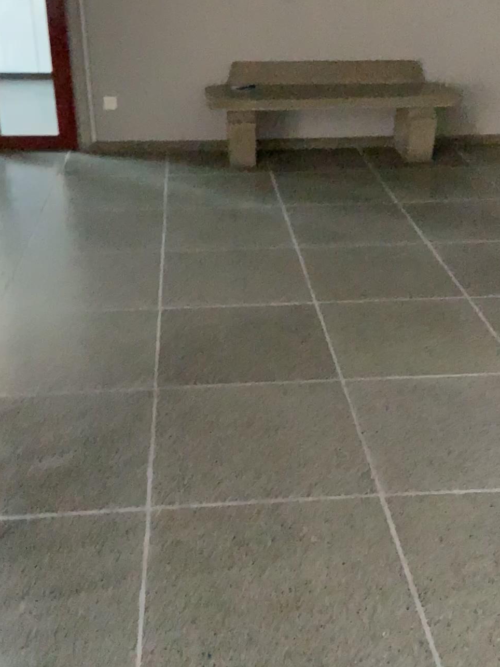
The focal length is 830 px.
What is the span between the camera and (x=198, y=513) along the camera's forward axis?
2370mm

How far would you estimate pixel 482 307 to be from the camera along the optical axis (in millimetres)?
3599

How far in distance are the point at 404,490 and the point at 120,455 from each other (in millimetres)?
889

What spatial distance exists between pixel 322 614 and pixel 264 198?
10.7ft

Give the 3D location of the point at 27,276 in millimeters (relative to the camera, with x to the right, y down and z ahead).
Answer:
(-1044, -269, 3896)

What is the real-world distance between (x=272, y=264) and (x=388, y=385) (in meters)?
1.20

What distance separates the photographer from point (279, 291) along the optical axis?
148 inches

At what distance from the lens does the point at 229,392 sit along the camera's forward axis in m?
2.97

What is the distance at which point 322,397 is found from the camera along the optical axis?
2.95 m

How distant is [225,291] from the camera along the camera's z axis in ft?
12.3

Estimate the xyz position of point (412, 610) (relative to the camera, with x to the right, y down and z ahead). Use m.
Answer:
(0.40, 0.68, 2.04)

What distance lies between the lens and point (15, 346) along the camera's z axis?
3287 mm

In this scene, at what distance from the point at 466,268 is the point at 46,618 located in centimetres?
269

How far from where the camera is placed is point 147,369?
3122mm

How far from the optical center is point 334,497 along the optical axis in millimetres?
2431

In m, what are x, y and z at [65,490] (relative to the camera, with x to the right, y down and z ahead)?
(-0.55, 0.46, 2.48)
